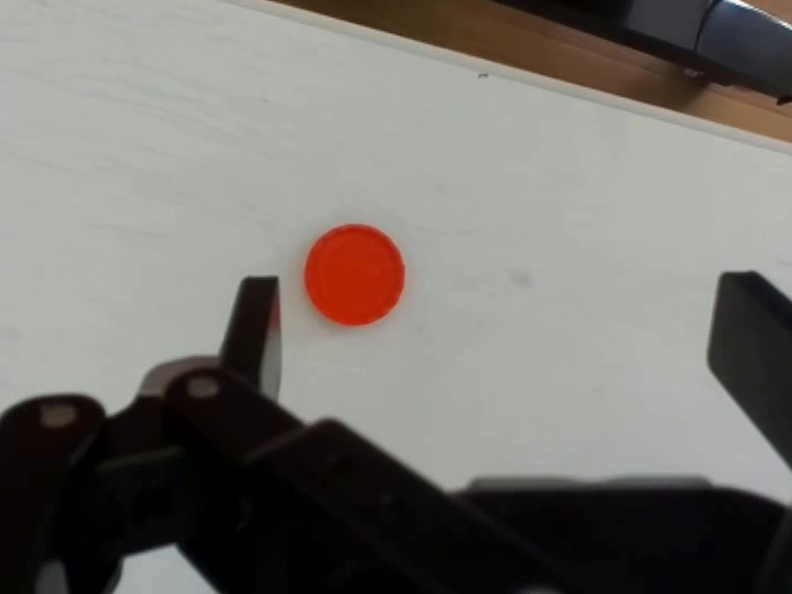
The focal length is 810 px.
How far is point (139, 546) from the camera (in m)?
0.115
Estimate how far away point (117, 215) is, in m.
0.252
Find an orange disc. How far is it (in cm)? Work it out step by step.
Pixel: (351, 261)
Endpoints: (354, 225), (354, 325)
Span in pixels = 325 − 225 = 100 px
Real span ≈ 3.2 cm
Distance from the camera = focal length × real span / span in pixels = 810 × 3.2 / 100 = 25.9 cm
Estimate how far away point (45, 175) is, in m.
0.250
